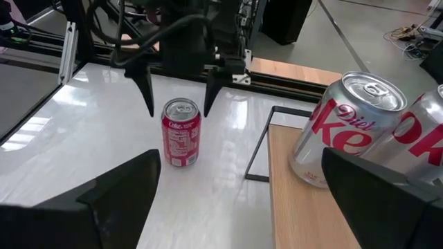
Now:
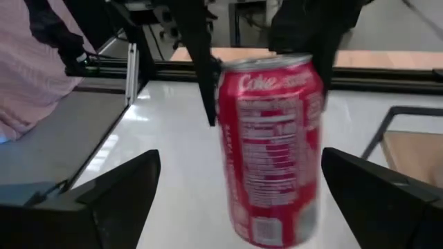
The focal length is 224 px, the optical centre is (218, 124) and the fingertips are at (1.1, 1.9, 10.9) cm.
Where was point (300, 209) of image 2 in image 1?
[188, 157]
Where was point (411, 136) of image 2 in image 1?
[282, 128]
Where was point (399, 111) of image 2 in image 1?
[277, 109]
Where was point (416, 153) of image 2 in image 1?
[284, 140]
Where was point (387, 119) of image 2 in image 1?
[270, 114]
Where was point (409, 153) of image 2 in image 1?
[280, 140]
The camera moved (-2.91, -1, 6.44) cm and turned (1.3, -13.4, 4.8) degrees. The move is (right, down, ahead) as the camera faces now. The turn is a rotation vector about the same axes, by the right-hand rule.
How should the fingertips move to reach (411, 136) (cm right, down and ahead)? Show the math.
Match in image 1: (282, 128)
Lens distortion: small
Corrected for the turn = (282, 128) rotated by (-1.3, 13.4, -4.8) degrees = (344, 125)
Disparity in x = 344 − 411 = -67 px
Pixels from centre = 344 − 218 = 126 px
Depth = (focal length × move right − pixels from centre × move ahead) ÷ disparity = (224 × (-2.91) − 126 × 6.44) ÷ (-67) = (-651.84 − 811.44) ÷ (-67) = -1463.28 ÷ (-67) = 21.8 cm
Right of the camera ≈ 19.1 cm
Down from the camera ≈ 1.2 cm
From the fingertips = (right, down, depth) − fingertips = (19.1, 1.2, 21.8) − (1.1, 1.9, 10.9) = (18.0, -0.7, 10.9) cm
Would closing now pinch that exact spot? no
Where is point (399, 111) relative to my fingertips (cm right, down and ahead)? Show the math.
Match in image 1: (277, 109)
Lens distortion: small
Corrected for the turn = (277, 109) rotated by (-1.3, 13.4, -4.8) degrees = (336, 105)
Disparity in x = 336 − 399 = -63 px
Pixels from centre = 336 − 218 = 118 px
Depth = (focal length × move right − pixels from centre × move ahead) ÷ disparity = (224 × (-2.91) − 118 × 6.44) ÷ (-63) = (-651.84 − 759.92) ÷ (-63) = -1411.76 ÷ (-63) = 22.4 cm
Right of the camera ≈ 18.4 cm
Down from the camera ≈ -1.3 cm
From the fingertips = (right, down, depth) − fingertips = (18.4, -1.3, 22.4) − (1.1, 1.9, 10.9) = (17.3, -3.2, 11.5) cm
Would closing now pinch that exact spot? no
